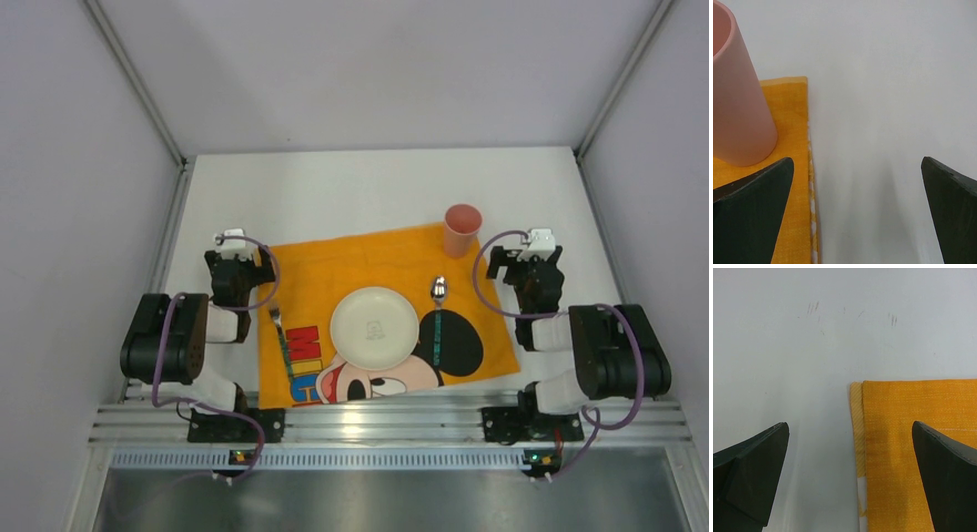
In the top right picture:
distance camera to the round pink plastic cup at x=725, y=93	13.1 centimeters
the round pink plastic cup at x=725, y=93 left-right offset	left by 8.1 centimeters
